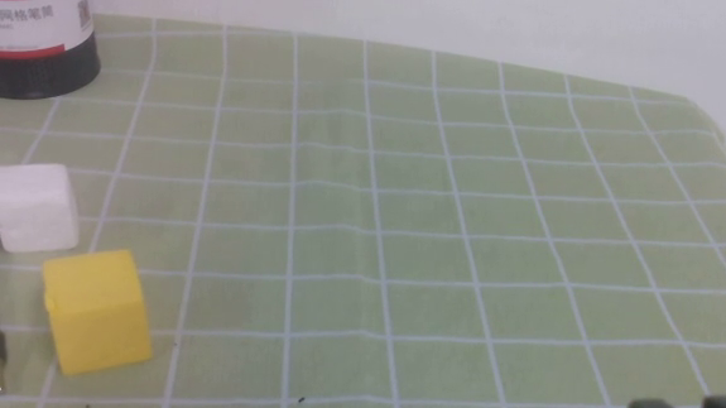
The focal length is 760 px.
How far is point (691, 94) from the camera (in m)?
0.605
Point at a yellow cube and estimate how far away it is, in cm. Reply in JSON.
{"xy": [94, 294], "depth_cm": 30.9}
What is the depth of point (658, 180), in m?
0.506
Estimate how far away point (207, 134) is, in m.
0.473
